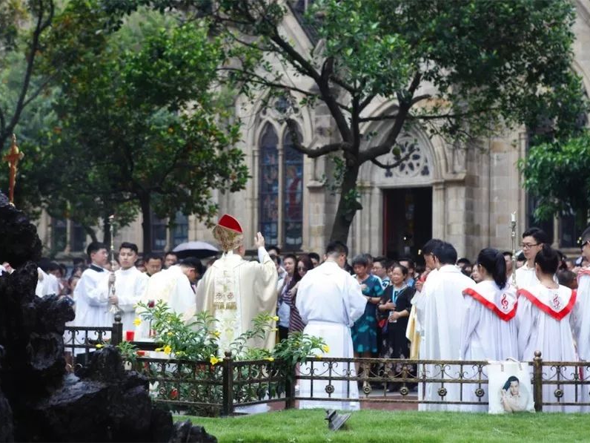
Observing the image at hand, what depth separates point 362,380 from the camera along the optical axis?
11.7m

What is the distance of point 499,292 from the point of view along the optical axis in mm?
12387

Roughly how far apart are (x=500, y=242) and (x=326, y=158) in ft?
15.5

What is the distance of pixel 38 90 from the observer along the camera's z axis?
77.3 ft

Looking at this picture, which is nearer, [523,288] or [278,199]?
[523,288]

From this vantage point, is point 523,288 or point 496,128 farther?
point 496,128

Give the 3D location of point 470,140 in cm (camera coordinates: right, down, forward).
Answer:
(326, -150, 2215)

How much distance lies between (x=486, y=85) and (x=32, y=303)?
50.4ft

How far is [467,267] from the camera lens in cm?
1730

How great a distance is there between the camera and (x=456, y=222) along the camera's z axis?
26091mm

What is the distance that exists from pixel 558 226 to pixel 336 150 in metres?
7.87

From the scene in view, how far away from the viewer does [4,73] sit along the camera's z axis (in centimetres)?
2747

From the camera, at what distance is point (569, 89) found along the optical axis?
20.4m

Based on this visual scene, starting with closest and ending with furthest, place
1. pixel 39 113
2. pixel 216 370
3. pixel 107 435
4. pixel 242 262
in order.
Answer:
1. pixel 107 435
2. pixel 216 370
3. pixel 242 262
4. pixel 39 113

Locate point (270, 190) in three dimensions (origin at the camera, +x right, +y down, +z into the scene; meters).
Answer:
(-0.62, -0.80, 30.72)

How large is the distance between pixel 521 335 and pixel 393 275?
3.90 m

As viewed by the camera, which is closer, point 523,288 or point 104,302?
point 523,288

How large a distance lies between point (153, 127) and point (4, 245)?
1766 centimetres

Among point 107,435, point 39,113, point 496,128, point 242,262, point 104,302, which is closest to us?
point 107,435

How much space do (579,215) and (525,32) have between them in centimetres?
414

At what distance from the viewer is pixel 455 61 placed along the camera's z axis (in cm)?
1922

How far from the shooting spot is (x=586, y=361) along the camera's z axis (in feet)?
41.0

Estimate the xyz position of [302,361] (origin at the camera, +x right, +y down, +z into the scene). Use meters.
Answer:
(0.07, 1.37, 11.69)
